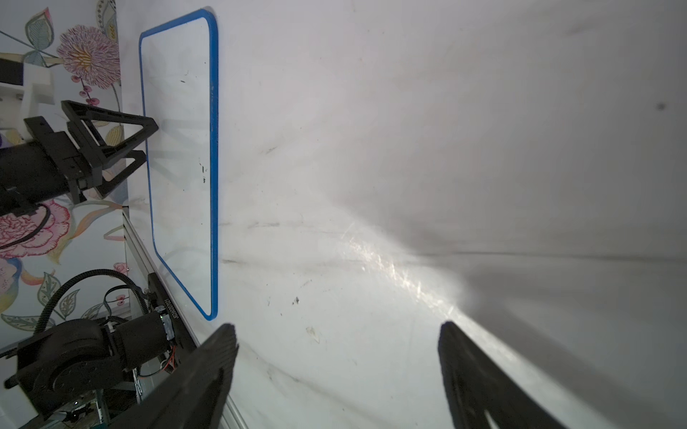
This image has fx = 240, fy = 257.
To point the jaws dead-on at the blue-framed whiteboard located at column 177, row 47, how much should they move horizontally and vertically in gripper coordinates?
Go 17.1 cm to the left and 11.6 cm up.
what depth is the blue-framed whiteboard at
Approximately 25.4 cm.
